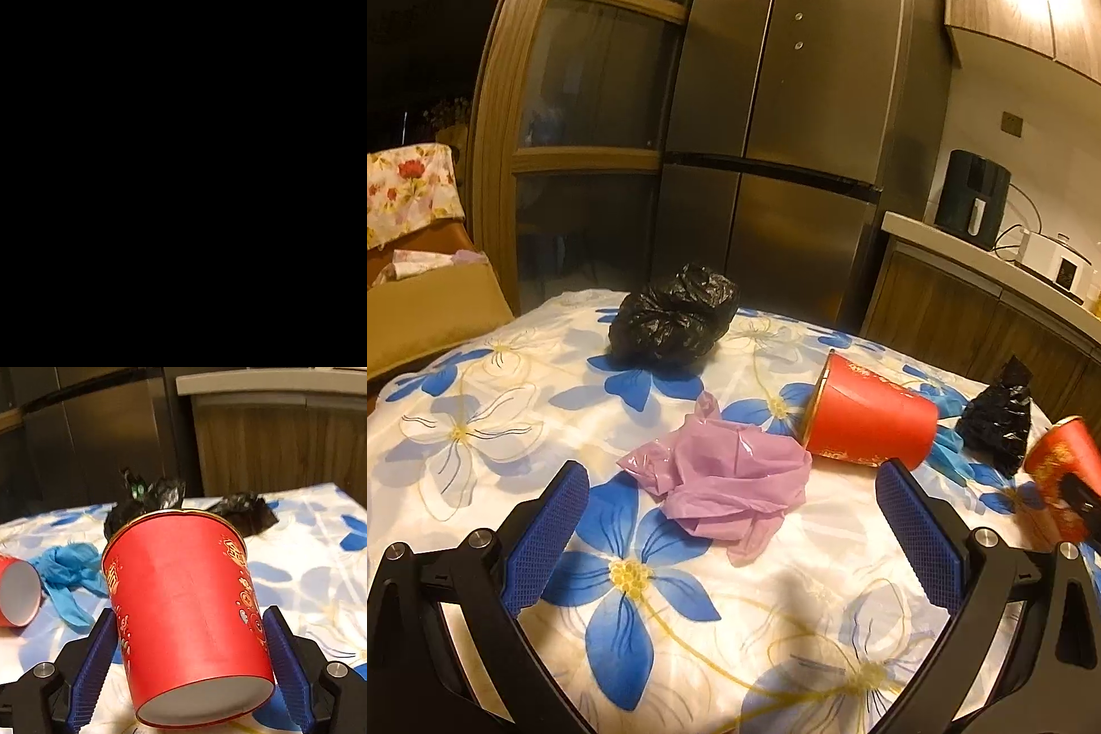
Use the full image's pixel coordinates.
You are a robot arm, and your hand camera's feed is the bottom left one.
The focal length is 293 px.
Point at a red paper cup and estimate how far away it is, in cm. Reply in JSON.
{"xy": [189, 620], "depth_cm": 9.8}
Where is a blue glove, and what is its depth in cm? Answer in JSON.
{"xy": [69, 577], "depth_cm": 23.1}
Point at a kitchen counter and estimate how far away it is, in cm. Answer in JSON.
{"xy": [338, 380], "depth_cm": 52.0}
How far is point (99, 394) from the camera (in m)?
0.724
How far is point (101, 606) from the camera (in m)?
0.214
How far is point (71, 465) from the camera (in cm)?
94.8
